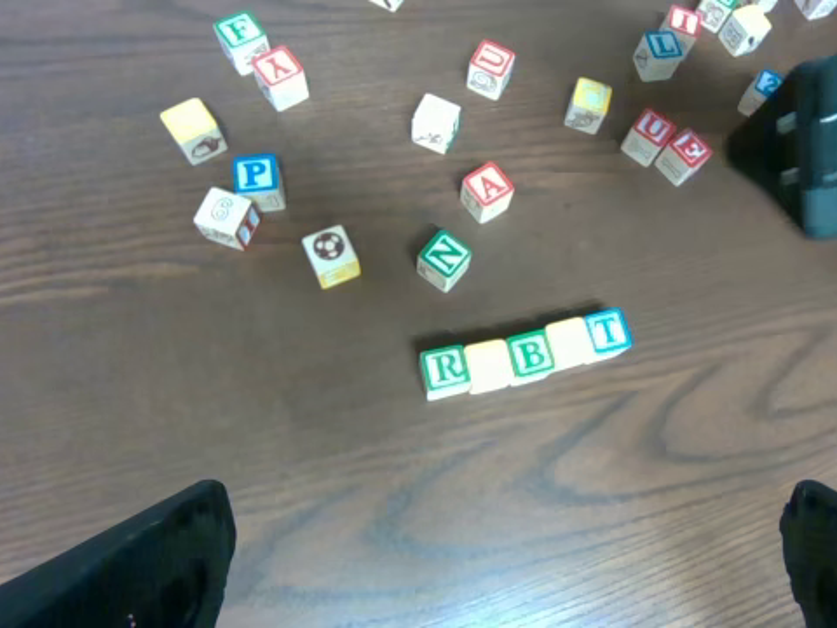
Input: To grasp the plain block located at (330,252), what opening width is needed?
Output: 29 millimetres, roughly.
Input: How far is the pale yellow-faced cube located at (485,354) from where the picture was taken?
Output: About 396 millimetres from the camera.
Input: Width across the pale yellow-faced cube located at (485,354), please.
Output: Probably around 29 millimetres.
